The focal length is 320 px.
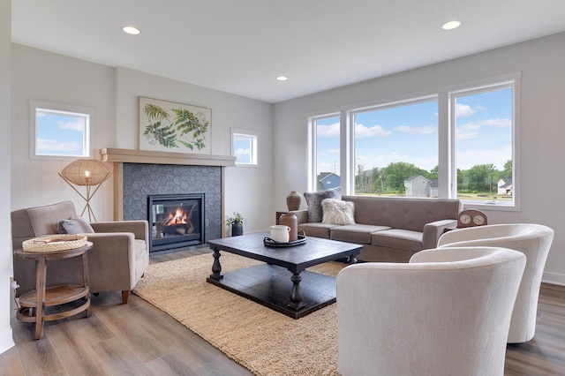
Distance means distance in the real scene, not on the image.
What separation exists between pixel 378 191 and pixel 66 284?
417 centimetres

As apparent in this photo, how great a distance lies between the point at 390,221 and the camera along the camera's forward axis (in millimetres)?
4309

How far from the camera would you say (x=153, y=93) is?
4750 mm

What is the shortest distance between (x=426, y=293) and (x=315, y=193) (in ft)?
12.0

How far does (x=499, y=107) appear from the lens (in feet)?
12.6

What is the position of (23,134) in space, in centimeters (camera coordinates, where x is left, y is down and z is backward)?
(306, -63, -373)

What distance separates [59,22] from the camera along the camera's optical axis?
10.4ft

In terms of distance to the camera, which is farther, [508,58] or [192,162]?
[192,162]

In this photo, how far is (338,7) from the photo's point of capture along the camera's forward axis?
9.39 feet

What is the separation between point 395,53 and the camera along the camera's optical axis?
12.8ft

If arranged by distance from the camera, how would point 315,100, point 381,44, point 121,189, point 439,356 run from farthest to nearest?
point 315,100 → point 121,189 → point 381,44 → point 439,356

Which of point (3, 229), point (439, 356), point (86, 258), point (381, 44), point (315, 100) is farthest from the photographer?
point (315, 100)

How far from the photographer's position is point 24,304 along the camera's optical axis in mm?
2240

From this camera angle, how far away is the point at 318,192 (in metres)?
4.85

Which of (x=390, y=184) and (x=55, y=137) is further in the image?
(x=390, y=184)

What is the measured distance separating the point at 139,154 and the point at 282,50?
240 cm

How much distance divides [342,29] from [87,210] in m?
3.88

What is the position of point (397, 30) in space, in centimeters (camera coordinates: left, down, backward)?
(-120, -164, -328)

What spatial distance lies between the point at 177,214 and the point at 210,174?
860 mm

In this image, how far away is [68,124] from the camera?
416cm

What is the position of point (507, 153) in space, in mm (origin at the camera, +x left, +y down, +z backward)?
(-2691, -418, -3785)

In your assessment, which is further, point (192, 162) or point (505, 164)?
point (192, 162)

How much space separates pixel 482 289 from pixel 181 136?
4.73 metres
